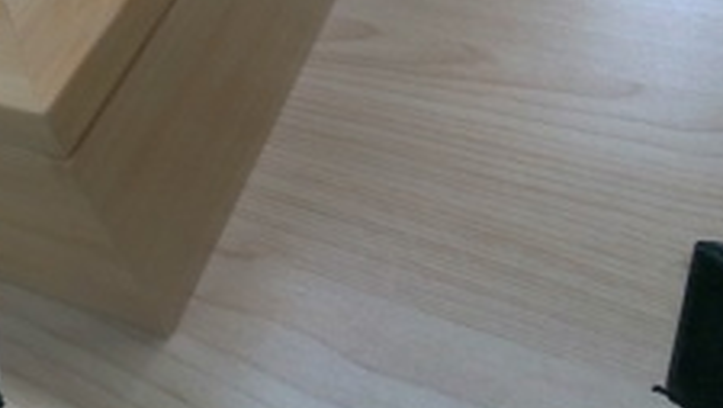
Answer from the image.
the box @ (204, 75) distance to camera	159 millimetres
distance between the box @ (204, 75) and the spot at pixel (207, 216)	40 millimetres
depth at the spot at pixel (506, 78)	225 millimetres
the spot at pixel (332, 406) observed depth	167 millimetres
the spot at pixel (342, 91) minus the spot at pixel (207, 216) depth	43 millimetres
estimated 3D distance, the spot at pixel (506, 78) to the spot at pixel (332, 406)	117 millimetres
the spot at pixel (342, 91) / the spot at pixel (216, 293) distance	79 millimetres
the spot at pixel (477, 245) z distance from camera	192 millimetres
